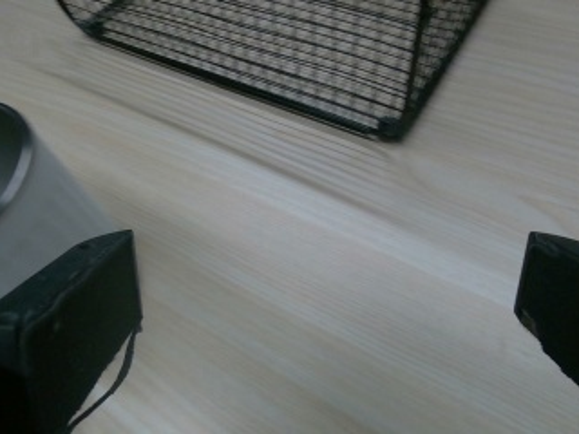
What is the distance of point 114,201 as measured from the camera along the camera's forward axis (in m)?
0.258

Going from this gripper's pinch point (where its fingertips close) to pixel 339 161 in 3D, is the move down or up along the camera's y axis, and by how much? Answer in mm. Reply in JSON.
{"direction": "up", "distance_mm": 42}

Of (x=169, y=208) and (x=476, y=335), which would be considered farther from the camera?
(x=169, y=208)

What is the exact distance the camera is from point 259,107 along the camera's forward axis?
290 mm

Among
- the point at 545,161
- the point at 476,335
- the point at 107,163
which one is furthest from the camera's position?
the point at 107,163

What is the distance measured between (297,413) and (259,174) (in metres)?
0.142

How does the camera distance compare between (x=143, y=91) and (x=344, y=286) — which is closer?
(x=344, y=286)

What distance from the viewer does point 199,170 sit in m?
0.264

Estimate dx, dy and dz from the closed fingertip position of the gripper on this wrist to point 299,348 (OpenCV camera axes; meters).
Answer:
(-0.005, 0.058, 0.081)

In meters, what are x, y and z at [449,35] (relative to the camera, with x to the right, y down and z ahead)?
(0.121, -0.138, 0.295)

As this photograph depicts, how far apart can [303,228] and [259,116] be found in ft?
0.329

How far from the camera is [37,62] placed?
1.172ft

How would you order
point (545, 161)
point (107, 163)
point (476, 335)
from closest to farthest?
point (476, 335) → point (545, 161) → point (107, 163)

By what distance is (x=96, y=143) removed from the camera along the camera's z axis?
290mm

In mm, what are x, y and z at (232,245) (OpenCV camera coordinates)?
(-33, 16, 230)

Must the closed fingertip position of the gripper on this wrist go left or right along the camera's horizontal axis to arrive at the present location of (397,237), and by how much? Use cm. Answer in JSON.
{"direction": "right", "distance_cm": 5.1}

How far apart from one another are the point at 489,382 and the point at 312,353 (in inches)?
3.20

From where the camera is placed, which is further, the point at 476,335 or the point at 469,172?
the point at 469,172

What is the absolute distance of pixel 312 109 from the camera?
0.275 metres

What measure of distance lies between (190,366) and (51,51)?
1.084 ft

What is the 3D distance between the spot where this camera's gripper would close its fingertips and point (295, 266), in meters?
0.108

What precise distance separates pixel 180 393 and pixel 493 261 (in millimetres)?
172

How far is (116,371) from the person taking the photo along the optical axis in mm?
197

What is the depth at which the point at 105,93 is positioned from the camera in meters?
0.321

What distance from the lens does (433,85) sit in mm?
279

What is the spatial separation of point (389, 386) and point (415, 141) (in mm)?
151

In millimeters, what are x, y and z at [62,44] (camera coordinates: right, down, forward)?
(-213, -162, 368)
